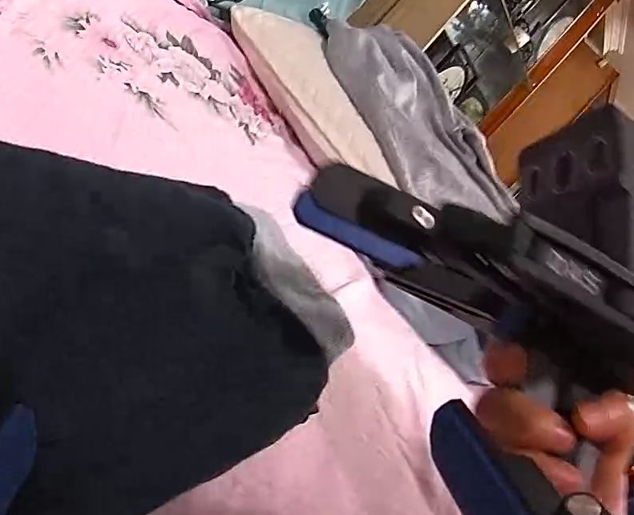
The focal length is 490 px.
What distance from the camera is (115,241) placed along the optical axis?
17.8cm

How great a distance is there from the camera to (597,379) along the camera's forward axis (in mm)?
169

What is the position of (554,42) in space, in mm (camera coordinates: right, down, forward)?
(1136, -968, 1943)

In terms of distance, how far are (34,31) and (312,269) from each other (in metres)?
0.329

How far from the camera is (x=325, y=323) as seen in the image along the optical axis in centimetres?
24.9

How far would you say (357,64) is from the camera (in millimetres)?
721

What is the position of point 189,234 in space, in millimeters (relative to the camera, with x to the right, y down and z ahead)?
(-55, -10, 210)

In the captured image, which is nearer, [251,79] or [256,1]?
[251,79]

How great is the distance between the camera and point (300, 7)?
904 mm

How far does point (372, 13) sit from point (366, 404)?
1071 millimetres

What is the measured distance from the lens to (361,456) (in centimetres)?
28.2

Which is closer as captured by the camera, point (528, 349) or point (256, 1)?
point (528, 349)

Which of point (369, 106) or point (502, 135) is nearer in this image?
point (369, 106)

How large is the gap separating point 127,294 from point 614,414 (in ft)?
0.628

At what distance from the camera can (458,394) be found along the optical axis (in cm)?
46.0

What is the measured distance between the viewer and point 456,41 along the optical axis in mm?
1596

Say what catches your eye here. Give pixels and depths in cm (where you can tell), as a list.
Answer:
- dark navy pants (6, 315)
- cream pillow (303, 91): 70.0 cm

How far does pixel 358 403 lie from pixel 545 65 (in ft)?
7.097
